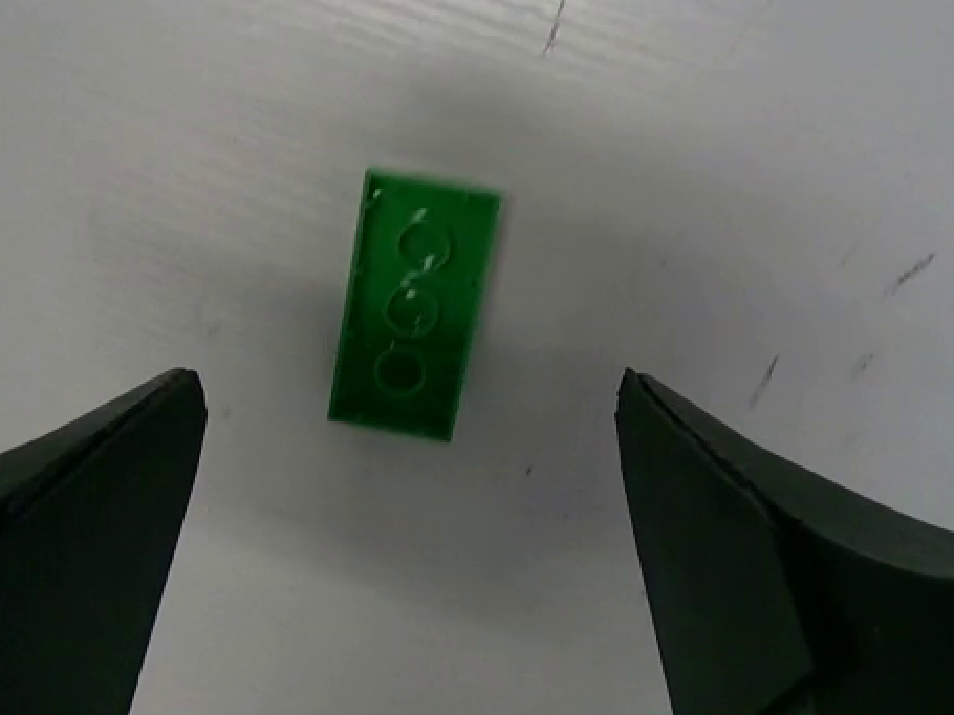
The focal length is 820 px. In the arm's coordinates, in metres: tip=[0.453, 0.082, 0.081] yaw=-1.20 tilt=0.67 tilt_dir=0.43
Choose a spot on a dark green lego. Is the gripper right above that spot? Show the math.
Dark green lego: pixel (426, 233)
Where the gripper would land: (427, 318)
Offset right in the picture ≈ 0.000 m
Offset up in the picture ≈ 0.022 m
Picture right, in the arm's axes = (cos(yaw), sin(yaw)) = (cos(-1.20), sin(-1.20)) = (0.362, -0.932)
Picture up, in the arm's axes = (-sin(yaw), cos(yaw)) = (0.932, 0.362)
Move = offset right × picture right + offset up × picture up = 0.000 × (0.362, -0.932) + 0.022 × (0.932, 0.362) = (0.021, 0.008) m
New position = tip + move = (0.453, 0.082) + (0.021, 0.008) = (0.474, 0.090) m
Distance to move = √(0.021² + 0.008²) = 0.022 m
Lined up (within 0.02 m)? 0.022 ≥ 0.02, so no
